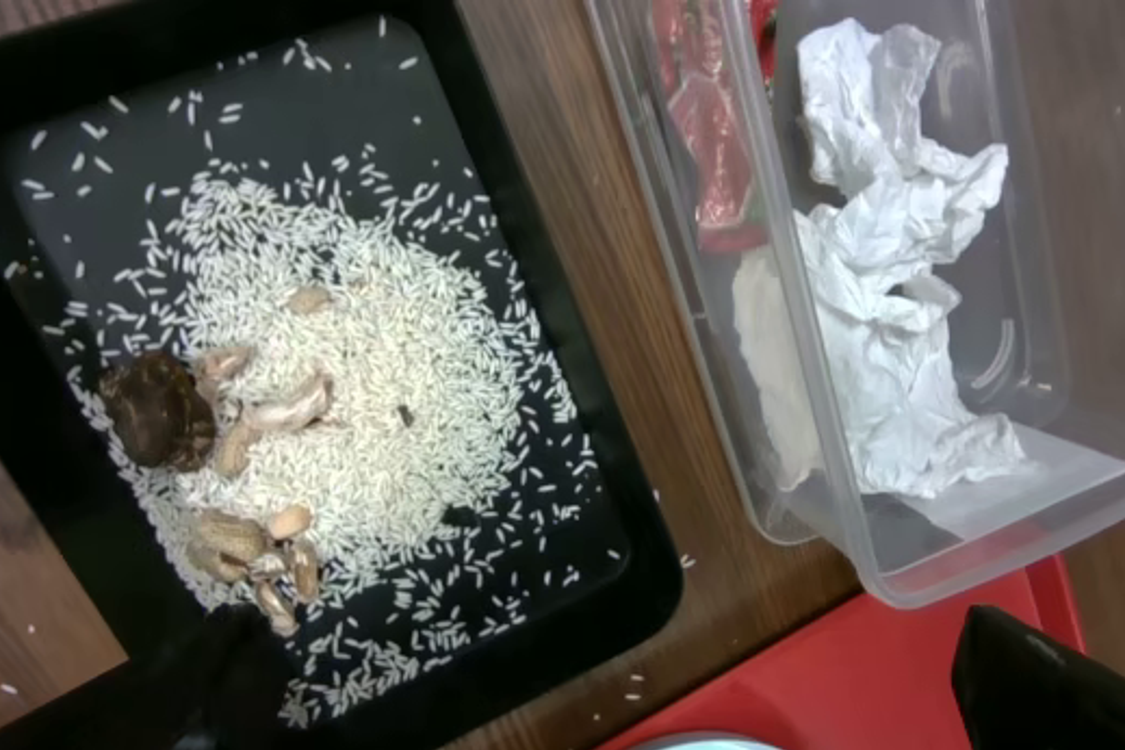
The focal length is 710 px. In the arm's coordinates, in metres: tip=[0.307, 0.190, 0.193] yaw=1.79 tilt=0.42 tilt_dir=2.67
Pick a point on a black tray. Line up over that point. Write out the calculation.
Black tray: at (37, 76)
Spot straight below the gripper: (482, 406)
Gap right in the image ≈ -0.143 m
Gap up in the image ≈ 0.115 m
Image right, in the arm's axes = (cos(yaw), sin(yaw)) = (cos(1.79), sin(1.79)) = (-0.217, 0.976)
Image up, in the arm's axes = (-sin(yaw), cos(yaw)) = (-0.976, -0.217)
Move = gap right × image right + gap up × image up = -0.143 × (-0.217, 0.976) + 0.115 × (-0.976, -0.217) = (-0.081, -0.165) m
New position = tip + move = (0.307, 0.190) + (-0.081, -0.165) = (0.226, 0.025) m
Distance to move = √((-0.081)² + (-0.165)²) = 0.184 m
Lined up to begin with (within 0.02 m)? 0.184 ≥ 0.02, so no
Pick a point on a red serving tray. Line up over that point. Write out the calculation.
Red serving tray: at (842, 696)
Spot straight below the gripper: (482, 406)
Gap right in the image ≈ 0.183 m
Gap up in the image ≈ -0.161 m
Image right, in the arm's axes = (cos(yaw), sin(yaw)) = (cos(1.79), sin(1.79)) = (-0.217, 0.976)
Image up, in the arm's axes = (-sin(yaw), cos(yaw)) = (-0.976, -0.217)
Move = gap right × image right + gap up × image up = 0.183 × (-0.217, 0.976) + (-0.161) × (-0.976, -0.217) = (0.117, 0.214) m
New position = tip + move = (0.307, 0.190) + (0.117, 0.214) = (0.424, 0.404) m
Distance to move = √(0.117² + 0.214²) = 0.244 m
Lined up to begin with (within 0.02 m)? 0.244 ≥ 0.02, so no
